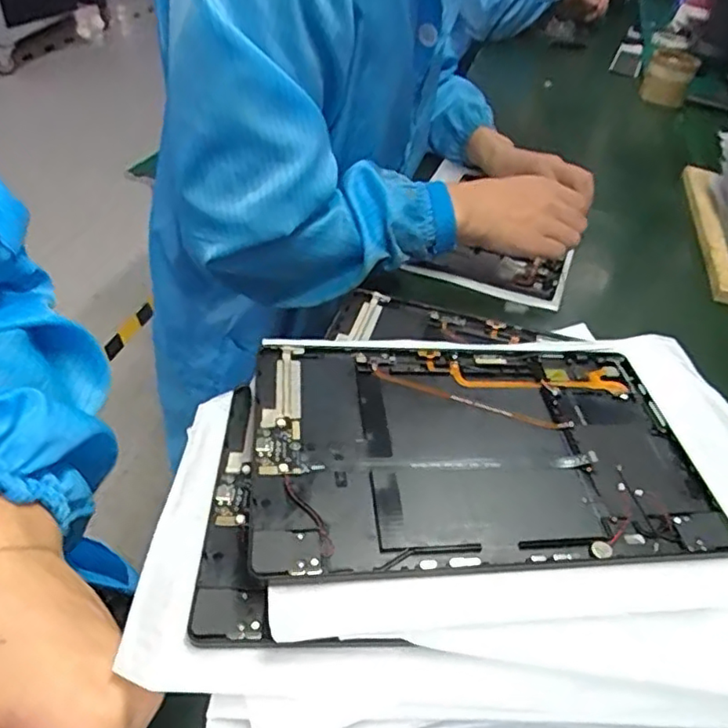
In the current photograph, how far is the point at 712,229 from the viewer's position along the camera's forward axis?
0.65 m

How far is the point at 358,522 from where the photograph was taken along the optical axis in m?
0.28

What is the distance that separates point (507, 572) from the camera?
259 millimetres

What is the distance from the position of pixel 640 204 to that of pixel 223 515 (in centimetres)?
69.3

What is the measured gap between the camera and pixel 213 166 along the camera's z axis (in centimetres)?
46.0

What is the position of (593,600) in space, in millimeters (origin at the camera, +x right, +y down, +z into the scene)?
(101, 104, 251)

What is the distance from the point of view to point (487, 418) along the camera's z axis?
340 millimetres

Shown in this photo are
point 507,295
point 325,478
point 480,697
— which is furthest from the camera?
point 507,295

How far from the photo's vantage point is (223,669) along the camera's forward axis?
239mm

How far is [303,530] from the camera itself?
10.58 inches

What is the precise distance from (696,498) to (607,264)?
0.46 m

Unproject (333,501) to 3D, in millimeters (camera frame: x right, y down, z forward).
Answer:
(-14, 66, 285)

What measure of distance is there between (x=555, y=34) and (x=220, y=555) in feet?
3.72

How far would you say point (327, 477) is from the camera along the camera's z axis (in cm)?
29.7

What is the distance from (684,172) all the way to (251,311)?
528 mm

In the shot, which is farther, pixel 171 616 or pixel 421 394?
pixel 421 394

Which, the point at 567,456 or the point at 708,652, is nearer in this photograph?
the point at 708,652

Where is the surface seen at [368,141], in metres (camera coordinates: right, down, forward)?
(0.006, -0.185, 0.534)

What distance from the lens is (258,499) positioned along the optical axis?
0.925 ft

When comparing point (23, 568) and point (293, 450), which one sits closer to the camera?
point (23, 568)

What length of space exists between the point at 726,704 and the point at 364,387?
233 mm

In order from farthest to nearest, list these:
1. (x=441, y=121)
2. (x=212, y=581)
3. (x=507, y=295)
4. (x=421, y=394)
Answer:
(x=441, y=121) → (x=507, y=295) → (x=421, y=394) → (x=212, y=581)

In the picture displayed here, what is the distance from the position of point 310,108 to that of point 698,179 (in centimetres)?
52.1
